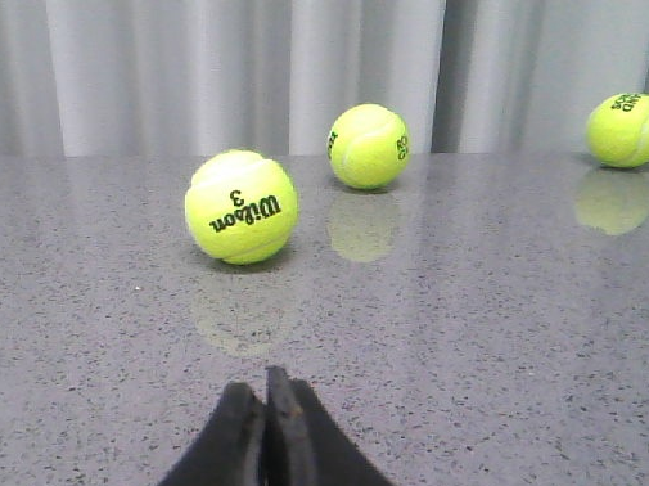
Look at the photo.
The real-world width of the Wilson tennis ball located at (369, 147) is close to 6 cm.
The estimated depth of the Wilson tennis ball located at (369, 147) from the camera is 50 cm.
